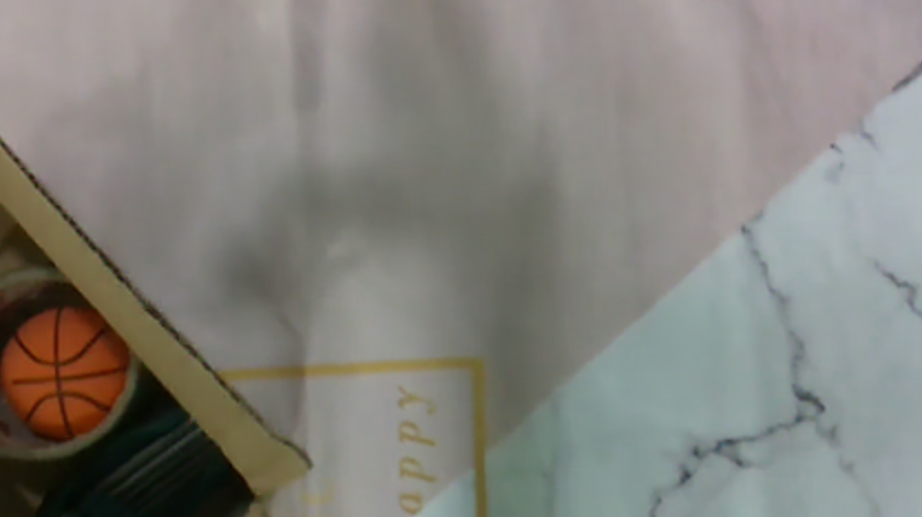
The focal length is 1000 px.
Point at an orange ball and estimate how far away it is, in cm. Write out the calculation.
Pixel: (65, 359)
Endpoints: (21, 328), (106, 414)
Apparent span = √((106 − 21)² + (414 − 328)²) = 121 px
True span ≈ 5.2 cm
Distance = focal length × true span / apparent span = 1000 × 5.2 / 121 = 43.0 cm
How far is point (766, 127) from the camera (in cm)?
49.1
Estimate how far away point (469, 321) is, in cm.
48.4
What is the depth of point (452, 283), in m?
0.485
